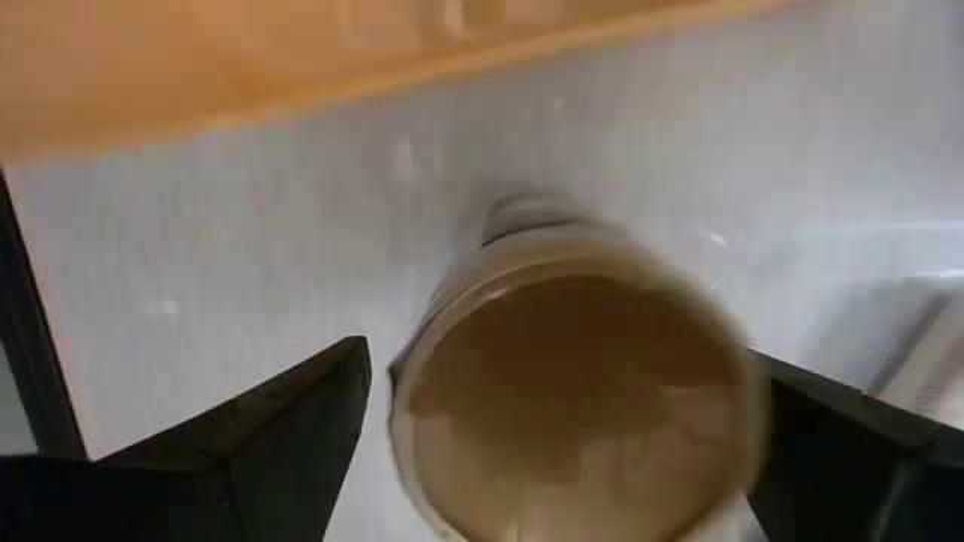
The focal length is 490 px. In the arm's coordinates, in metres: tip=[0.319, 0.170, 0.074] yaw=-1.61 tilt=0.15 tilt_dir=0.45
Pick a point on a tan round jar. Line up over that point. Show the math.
Tan round jar: pixel (579, 383)
Spot straight below the gripper: (533, 355)
Offset right in the image ≈ 0.008 m
Offset up in the image ≈ 0.006 m (measured parallel to the ground, though from here the point appears below the landing spot)
Image right, in the arm's axes = (cos(yaw), sin(yaw)) = (cos(-1.61), sin(-1.61)) = (-0.039, -0.999)
Image up, in the arm's axes = (-sin(yaw), cos(yaw)) = (0.999, -0.039)
Move = offset right × image right + offset up × image up = 0.008 × (-0.039, -0.999) + 0.006 × (0.999, -0.039) = (0.006, -0.008) m
Goal = tip + move = (0.319, 0.170) + (0.006, -0.008) = (0.325, 0.162) m
Distance to move = √(0.006² + (-0.008)²) = 0.010 m
Lined up already (within 0.02 m)? 0.010 < 0.02, so yes
